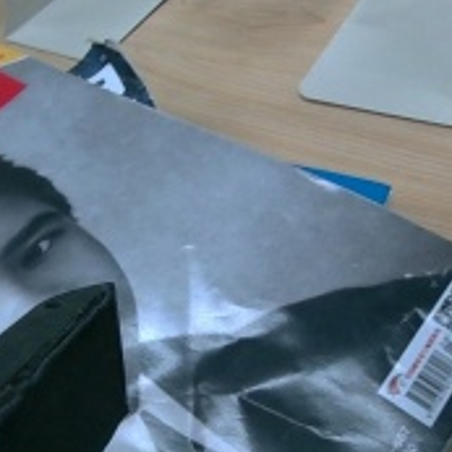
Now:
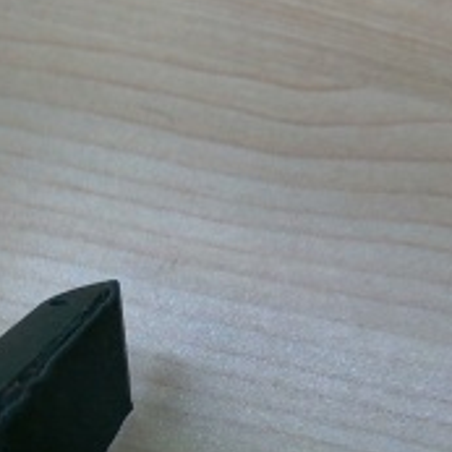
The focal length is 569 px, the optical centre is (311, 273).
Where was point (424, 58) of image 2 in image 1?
out of view
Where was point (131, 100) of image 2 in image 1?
out of view
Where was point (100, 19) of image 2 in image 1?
out of view
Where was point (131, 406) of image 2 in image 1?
on the gripper
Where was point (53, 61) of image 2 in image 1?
out of view
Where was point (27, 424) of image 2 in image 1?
on the gripper
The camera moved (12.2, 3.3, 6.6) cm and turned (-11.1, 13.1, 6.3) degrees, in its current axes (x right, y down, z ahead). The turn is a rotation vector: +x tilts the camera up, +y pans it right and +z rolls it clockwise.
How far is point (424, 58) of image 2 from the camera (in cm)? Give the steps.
Match in image 1: out of view, so can't triangulate
Depth: about 13.7 cm
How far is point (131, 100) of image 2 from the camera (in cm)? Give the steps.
Match in image 1: out of view, so can't triangulate
Depth: about 13.3 cm
